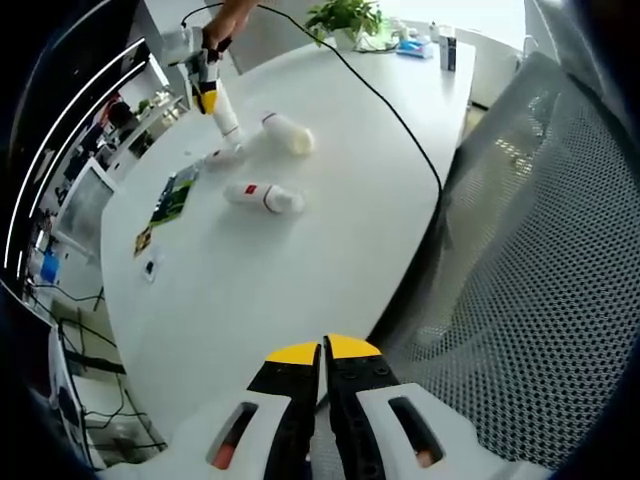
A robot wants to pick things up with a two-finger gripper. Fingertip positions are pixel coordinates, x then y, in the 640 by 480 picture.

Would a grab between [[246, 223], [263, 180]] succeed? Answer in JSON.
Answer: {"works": true}

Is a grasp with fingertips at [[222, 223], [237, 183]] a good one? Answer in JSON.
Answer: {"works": false, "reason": "off_balance"}

